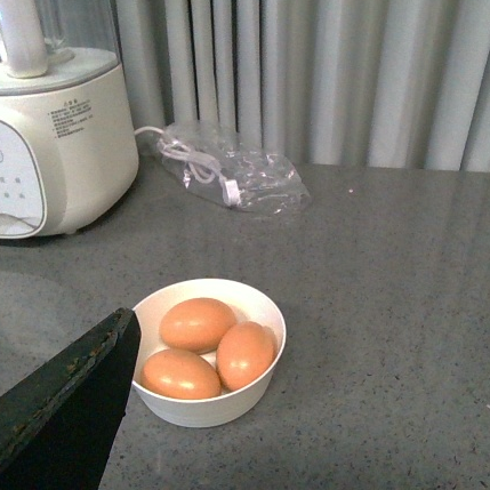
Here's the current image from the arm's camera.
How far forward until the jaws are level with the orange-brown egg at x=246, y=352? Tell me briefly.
Looks like 5.9 inches.
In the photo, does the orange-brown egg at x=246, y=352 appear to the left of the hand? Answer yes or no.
yes
